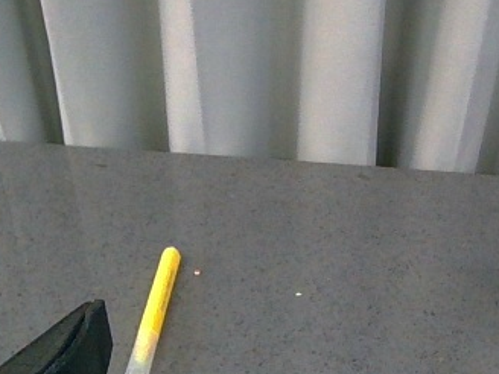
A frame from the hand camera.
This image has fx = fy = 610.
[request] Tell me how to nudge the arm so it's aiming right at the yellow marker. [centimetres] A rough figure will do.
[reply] left by 11 centimetres / down by 22 centimetres
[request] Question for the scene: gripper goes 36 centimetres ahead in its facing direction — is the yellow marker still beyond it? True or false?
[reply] false
